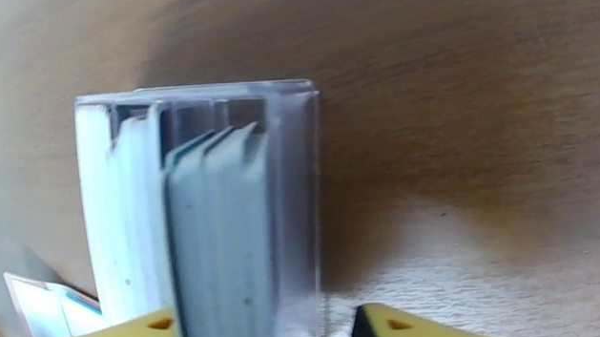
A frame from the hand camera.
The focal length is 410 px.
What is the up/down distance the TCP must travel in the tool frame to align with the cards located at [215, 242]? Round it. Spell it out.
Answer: Four centimetres up.
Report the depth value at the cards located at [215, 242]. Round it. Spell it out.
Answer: Six centimetres.
